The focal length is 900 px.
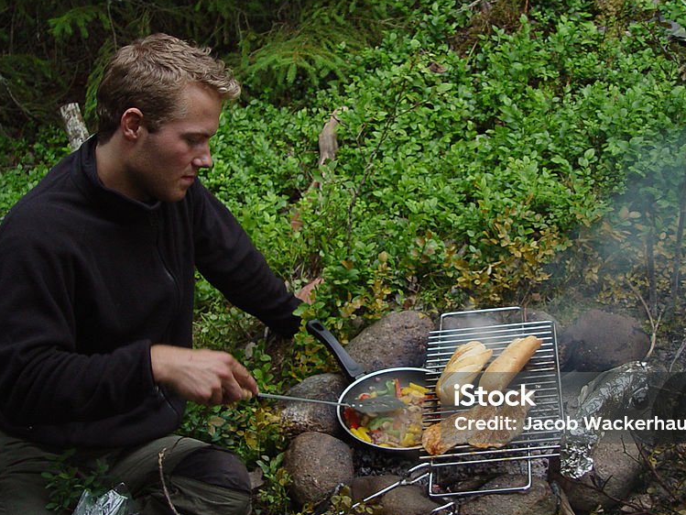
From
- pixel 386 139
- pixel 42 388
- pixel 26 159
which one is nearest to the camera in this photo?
pixel 42 388

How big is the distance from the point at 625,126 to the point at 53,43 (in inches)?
182

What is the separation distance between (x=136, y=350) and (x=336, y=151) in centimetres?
289

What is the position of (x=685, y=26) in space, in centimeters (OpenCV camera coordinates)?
(181, -122, 476)

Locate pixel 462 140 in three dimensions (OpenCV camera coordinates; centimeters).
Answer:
(73, -71, 549)

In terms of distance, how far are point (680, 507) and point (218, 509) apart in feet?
5.64

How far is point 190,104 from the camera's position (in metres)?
3.29

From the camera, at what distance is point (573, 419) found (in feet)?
11.6

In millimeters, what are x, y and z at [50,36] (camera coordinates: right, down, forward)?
(-2339, -1768, 7258)

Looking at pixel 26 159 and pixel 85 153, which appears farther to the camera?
pixel 26 159

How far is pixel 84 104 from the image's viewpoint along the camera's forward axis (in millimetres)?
6806

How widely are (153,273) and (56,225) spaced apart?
1.44ft

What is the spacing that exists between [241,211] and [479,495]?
2.50 meters

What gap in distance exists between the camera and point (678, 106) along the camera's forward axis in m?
4.98

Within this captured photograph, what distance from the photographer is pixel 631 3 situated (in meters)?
6.28

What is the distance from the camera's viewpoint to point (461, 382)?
142 inches

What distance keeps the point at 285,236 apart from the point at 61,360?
2.02 m

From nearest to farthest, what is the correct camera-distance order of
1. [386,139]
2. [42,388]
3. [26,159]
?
[42,388] < [386,139] < [26,159]

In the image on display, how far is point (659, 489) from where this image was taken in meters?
3.32

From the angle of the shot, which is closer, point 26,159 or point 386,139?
point 386,139

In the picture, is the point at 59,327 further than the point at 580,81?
No

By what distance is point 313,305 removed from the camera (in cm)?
430

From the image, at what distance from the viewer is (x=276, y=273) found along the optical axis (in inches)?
189
